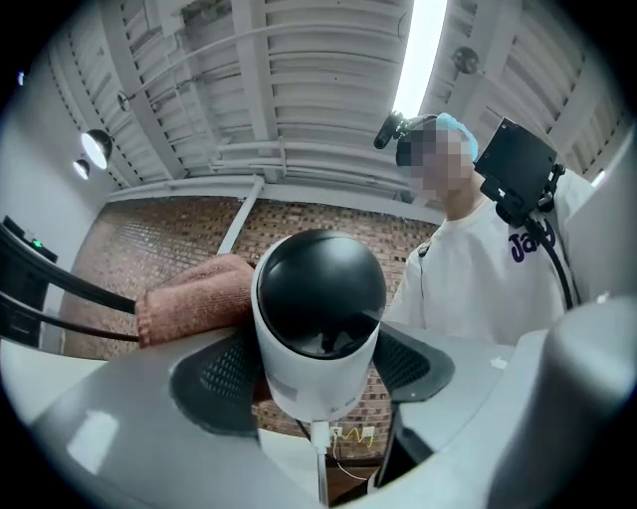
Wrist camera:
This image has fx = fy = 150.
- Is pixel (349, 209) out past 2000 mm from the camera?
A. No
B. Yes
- A.
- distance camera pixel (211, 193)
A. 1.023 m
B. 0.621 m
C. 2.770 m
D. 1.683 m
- D.
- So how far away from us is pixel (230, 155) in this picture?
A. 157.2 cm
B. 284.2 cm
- A.
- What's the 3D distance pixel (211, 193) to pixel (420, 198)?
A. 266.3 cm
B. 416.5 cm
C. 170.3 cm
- A.
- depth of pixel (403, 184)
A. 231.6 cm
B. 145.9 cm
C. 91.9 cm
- B.
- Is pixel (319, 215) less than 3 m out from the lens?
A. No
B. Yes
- B.
